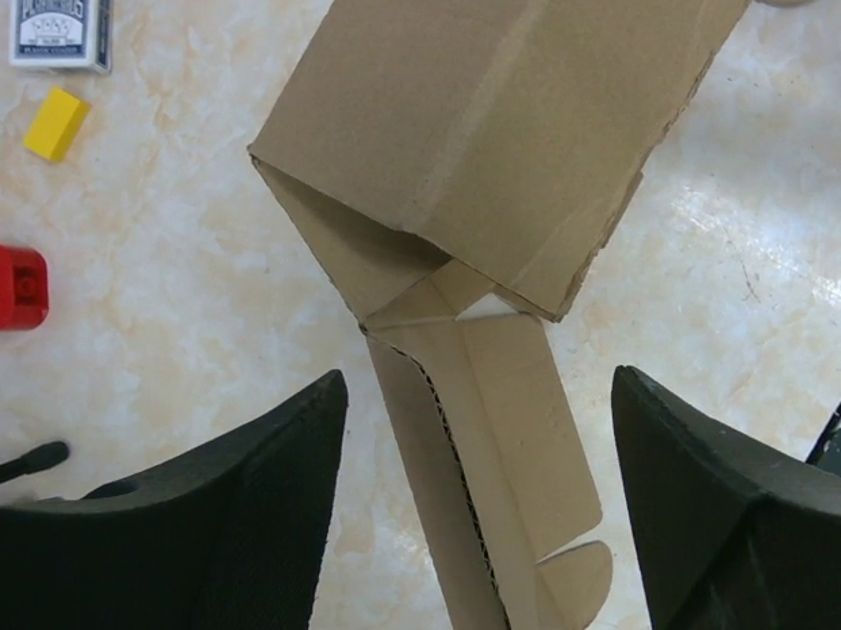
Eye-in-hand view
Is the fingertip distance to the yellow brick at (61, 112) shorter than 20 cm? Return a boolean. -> False
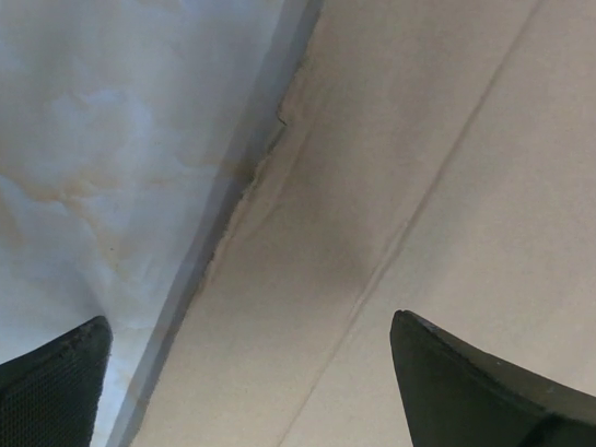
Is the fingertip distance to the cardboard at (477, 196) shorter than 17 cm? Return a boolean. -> True
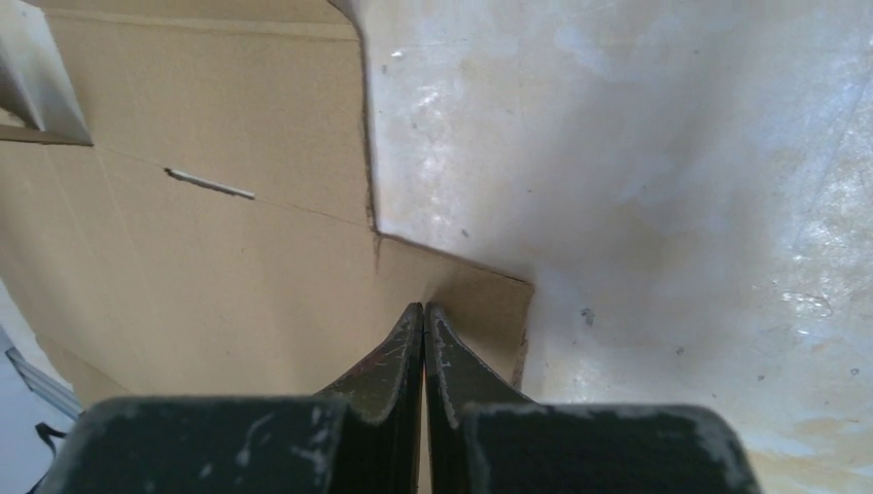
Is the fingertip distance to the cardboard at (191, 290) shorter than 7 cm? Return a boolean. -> False
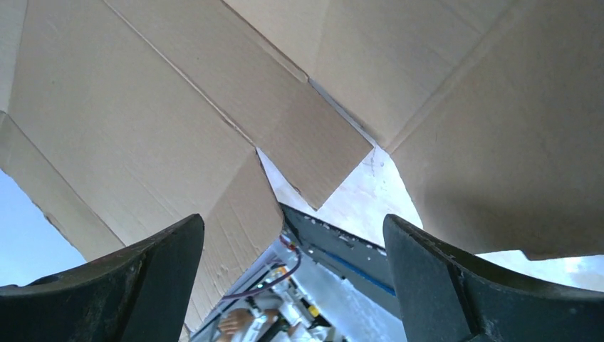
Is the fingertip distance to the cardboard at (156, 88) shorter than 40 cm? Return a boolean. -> True
